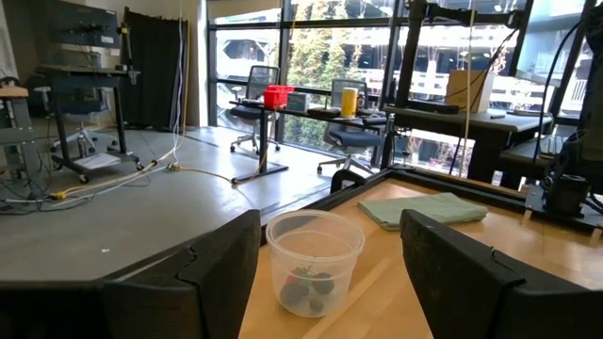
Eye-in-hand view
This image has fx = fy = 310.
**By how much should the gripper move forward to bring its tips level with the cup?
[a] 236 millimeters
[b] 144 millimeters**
b

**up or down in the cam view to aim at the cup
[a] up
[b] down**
b

